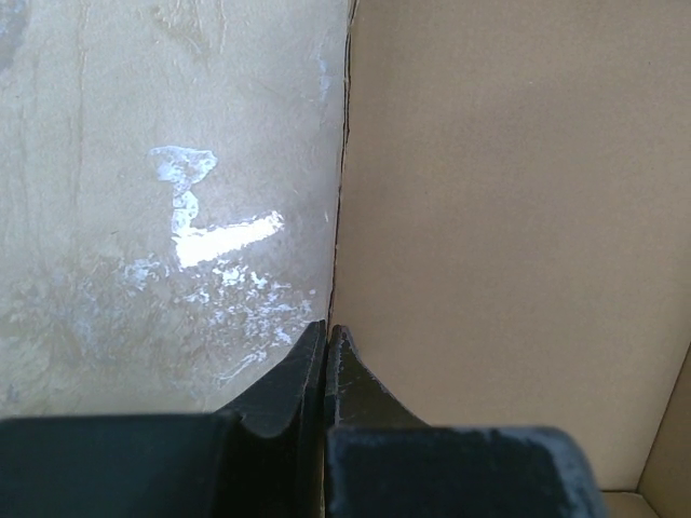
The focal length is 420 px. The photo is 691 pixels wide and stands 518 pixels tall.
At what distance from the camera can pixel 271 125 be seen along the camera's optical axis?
0.206 meters

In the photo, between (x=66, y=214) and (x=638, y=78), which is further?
(x=66, y=214)

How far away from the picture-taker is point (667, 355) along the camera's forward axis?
0.693ft

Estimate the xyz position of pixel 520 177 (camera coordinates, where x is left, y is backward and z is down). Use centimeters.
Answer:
(-7.7, -19.2, -3.9)

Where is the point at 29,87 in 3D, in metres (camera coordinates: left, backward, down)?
(0.157, -0.202, -0.085)

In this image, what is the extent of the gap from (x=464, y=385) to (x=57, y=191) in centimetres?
22.8

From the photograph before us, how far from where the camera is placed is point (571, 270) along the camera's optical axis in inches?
7.93

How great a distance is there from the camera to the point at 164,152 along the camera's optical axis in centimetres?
20.7

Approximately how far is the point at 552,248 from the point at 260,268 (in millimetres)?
143

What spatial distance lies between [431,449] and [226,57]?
8.43 inches

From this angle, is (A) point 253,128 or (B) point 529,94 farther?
(A) point 253,128

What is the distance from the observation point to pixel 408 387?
21.3 cm

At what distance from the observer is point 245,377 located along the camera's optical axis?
0.732ft

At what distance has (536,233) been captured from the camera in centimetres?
19.7

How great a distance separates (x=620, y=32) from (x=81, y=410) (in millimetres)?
322

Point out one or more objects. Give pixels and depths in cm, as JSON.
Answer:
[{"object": "thin upright wall", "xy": [506, 217], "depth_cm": 19.6}]

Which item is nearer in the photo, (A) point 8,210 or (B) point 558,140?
(B) point 558,140

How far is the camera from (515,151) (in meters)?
0.190
